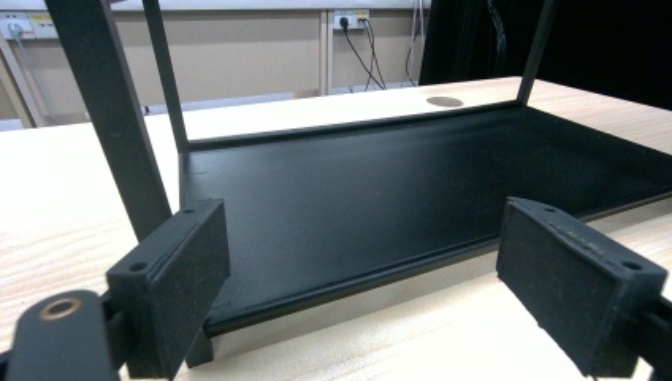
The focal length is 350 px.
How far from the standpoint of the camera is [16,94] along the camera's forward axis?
3.638ft

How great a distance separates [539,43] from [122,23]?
4.101 feet

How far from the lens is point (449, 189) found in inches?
8.11

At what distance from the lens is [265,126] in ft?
1.050

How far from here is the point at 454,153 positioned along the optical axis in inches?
9.80

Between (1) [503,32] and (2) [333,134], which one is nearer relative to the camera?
(2) [333,134]

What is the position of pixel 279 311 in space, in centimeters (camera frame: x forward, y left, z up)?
(12.5, 2.0, -4.4)

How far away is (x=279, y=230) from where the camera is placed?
17.1 centimetres

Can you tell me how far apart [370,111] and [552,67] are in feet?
3.341

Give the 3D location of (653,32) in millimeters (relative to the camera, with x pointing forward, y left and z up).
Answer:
(794, -735, 367)

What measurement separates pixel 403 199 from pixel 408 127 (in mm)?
112

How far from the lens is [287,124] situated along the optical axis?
0.326 metres

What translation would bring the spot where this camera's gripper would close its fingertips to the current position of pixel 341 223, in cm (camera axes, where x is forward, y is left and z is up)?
(6.3, 0.7, -0.9)

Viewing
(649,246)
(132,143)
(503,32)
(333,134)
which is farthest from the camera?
(503,32)

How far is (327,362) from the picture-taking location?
125 millimetres

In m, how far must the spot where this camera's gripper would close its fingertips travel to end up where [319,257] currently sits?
0.049

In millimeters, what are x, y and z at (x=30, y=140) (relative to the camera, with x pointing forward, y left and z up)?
(279, 250, 42)

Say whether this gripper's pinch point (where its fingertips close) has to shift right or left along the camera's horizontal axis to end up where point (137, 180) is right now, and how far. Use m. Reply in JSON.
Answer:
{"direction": "left", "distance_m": 0.057}

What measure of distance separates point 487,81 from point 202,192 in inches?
17.48

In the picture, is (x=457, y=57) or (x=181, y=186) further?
(x=457, y=57)

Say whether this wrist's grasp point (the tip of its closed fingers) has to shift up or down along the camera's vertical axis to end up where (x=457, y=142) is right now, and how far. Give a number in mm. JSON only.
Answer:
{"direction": "up", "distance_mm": 45}

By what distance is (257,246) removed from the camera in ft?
0.527

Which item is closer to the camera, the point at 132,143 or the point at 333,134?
the point at 132,143

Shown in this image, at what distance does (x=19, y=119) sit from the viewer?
1.147 meters

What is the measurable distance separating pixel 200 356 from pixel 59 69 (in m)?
1.396

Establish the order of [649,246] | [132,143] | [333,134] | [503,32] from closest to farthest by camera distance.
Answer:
[132,143] → [649,246] → [333,134] → [503,32]

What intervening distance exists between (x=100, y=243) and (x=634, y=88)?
3.681 feet
